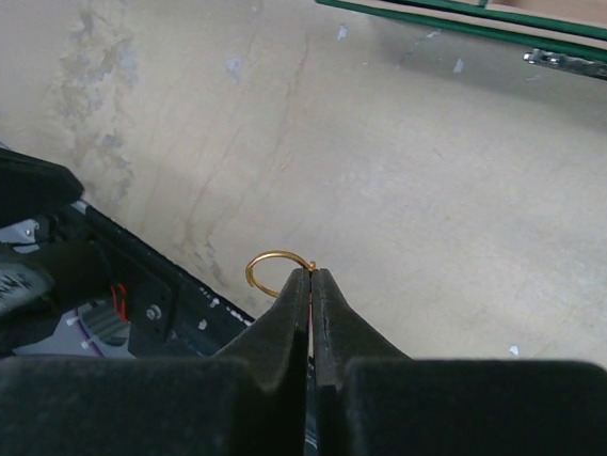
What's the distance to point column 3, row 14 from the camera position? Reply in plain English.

About 17.2 inches from the camera.

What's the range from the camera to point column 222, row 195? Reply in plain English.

It's 14.0 inches away.

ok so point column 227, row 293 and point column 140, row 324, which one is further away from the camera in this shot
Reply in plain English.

It's point column 140, row 324.

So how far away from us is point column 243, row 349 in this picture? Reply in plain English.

3.3 inches or so.

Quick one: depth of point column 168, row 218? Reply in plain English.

Roughly 15.6 inches from the viewpoint.

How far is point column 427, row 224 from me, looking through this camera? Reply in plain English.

Approximately 10.8 inches.

